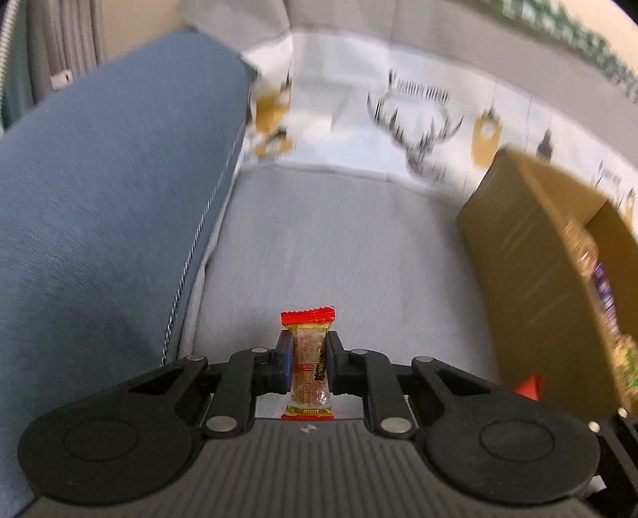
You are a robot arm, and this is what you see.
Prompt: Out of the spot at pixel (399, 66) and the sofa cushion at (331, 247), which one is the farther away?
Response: The spot at pixel (399, 66).

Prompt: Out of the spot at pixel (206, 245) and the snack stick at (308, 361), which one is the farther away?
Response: The spot at pixel (206, 245).

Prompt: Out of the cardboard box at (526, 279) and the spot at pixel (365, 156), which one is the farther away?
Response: The spot at pixel (365, 156).

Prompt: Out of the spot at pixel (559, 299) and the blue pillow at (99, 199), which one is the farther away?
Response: The spot at pixel (559, 299).

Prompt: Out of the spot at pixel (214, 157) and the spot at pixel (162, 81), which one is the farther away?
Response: The spot at pixel (214, 157).

